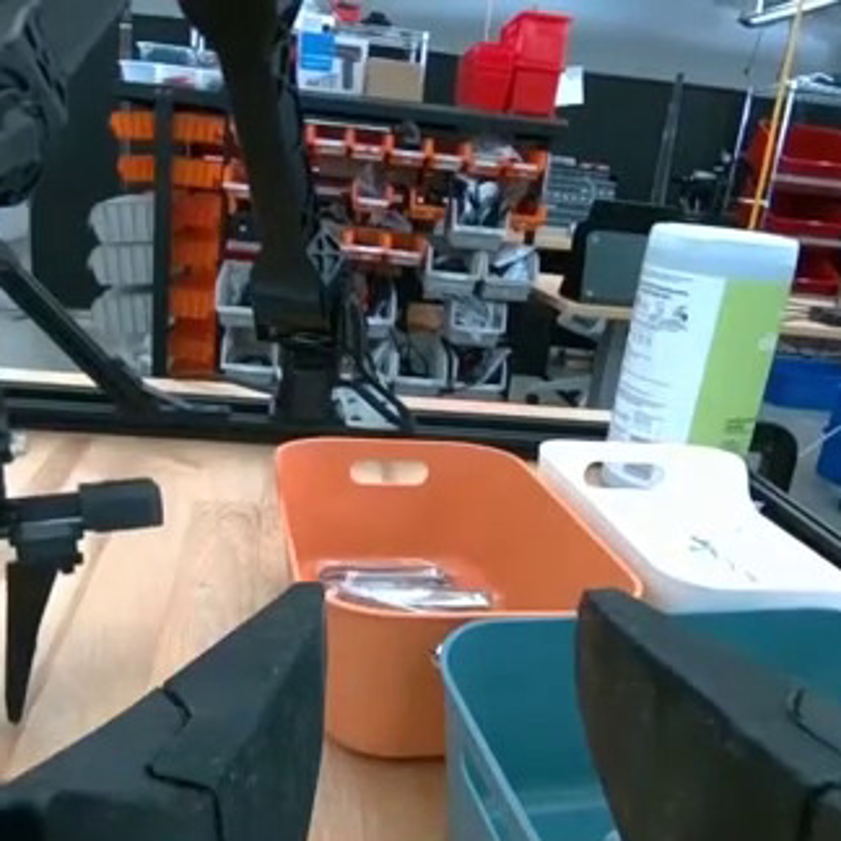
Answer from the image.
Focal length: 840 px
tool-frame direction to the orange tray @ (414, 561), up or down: down
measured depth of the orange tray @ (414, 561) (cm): 54
